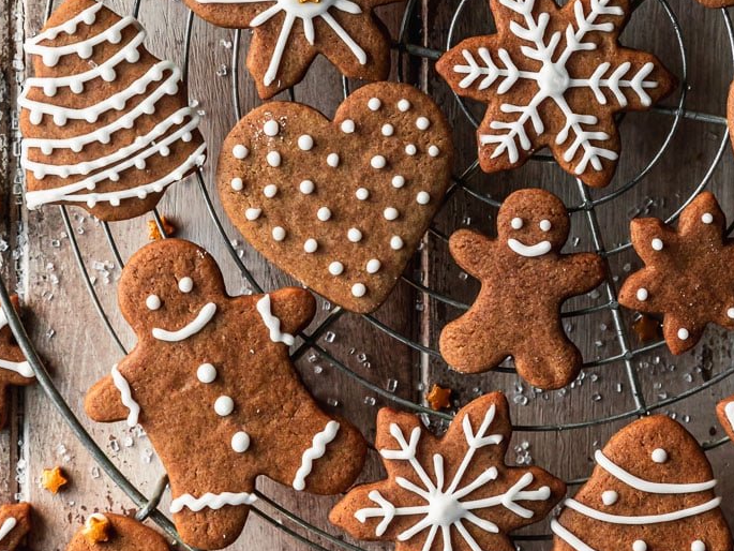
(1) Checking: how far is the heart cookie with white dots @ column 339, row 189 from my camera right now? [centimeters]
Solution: 68.0 cm
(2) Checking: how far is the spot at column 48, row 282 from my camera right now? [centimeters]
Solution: 72.8 cm
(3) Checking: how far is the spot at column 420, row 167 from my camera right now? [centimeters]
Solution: 68.0 cm
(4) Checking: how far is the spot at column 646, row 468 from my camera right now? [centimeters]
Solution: 67.9 cm
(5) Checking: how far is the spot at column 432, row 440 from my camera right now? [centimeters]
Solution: 67.9 cm
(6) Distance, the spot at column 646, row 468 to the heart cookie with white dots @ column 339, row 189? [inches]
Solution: 4.5 in
